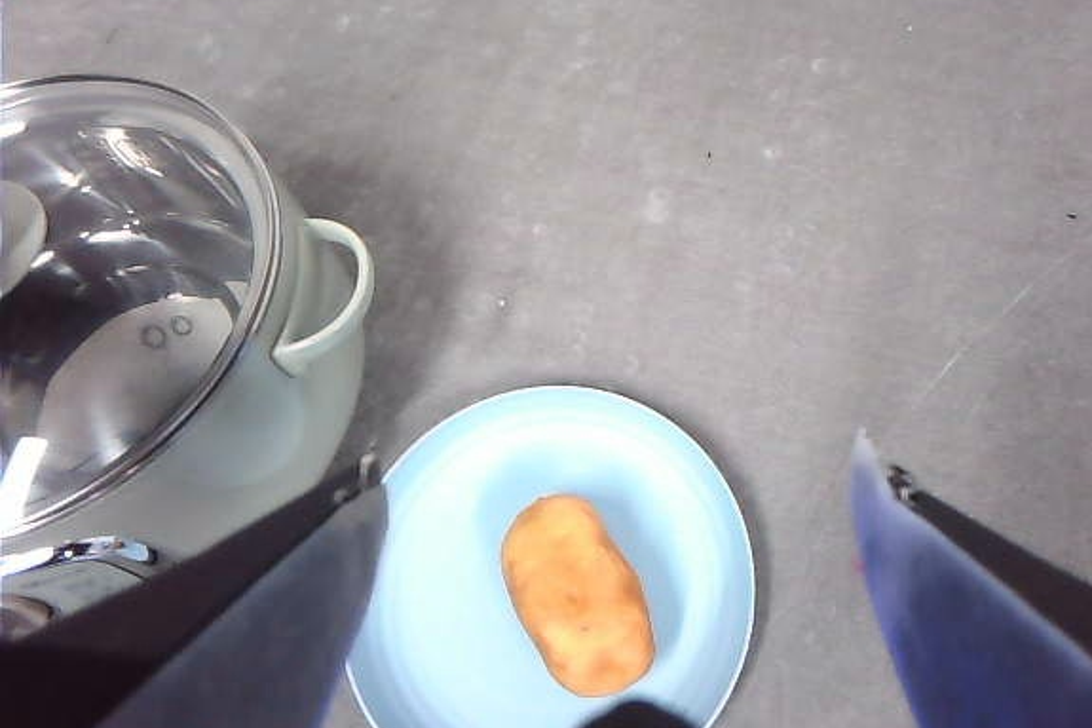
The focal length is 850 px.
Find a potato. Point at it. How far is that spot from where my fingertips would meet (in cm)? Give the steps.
Where the fingertips would meet: pixel (622, 480), depth ~ 13.4 cm
Potato: pixel (576, 593), depth ~ 38.0 cm
Ahead = object depth - fingertip depth = 38.0 - 13.4 = 24.6 cm
Right of the fingertips ~ -2.0 cm
Down from the fingertips ~ 9.8 cm
Distance = sqrt(ahead**2 + right**2 + down**2) = sqrt(24.6**2 + (-2.0)**2 + 9.8**2) = 26.6 cm
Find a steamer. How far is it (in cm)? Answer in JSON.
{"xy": [285, 413], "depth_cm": 38.2}
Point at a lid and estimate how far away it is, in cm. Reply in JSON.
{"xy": [114, 299], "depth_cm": 48.8}
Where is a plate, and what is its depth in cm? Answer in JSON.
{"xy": [644, 470], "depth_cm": 45.7}
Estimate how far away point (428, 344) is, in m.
0.51
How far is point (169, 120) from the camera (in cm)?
42.2
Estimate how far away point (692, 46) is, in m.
0.61
